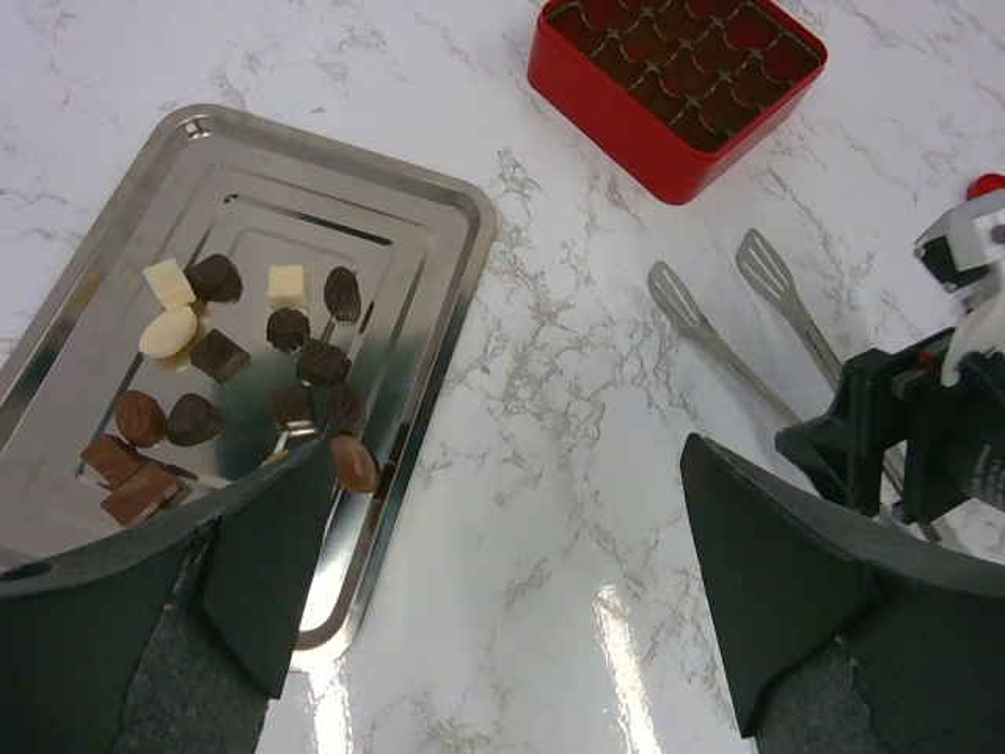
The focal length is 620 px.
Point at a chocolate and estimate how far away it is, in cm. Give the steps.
Location: (197, 420)
Edge pixels: (171, 412), (217, 435)
Apparent span = sqrt((217 - 171)^2 + (435 - 412)^2) = 51 px
True span ≈ 3.0 cm
Distance = focal length * true span / apparent span = 620 * 3.0 / 51 = 36.5 cm
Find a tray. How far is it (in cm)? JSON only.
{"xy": [236, 184], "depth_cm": 44.9}
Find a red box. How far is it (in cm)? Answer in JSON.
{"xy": [676, 85], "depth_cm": 48.3}
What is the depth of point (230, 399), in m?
0.40
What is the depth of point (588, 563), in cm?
39.2
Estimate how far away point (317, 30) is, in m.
0.51
